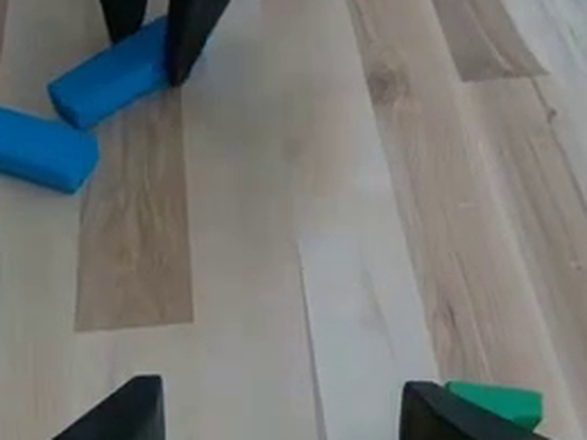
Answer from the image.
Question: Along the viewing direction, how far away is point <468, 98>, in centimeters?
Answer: Approximately 35.1cm.

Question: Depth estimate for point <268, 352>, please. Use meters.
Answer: About 0.270m from the camera.

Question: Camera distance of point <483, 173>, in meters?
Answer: I'd say 0.324m.

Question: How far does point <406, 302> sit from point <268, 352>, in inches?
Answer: roughly 2.2in

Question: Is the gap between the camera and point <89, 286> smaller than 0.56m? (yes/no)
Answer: Yes

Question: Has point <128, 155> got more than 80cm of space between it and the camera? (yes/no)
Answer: No

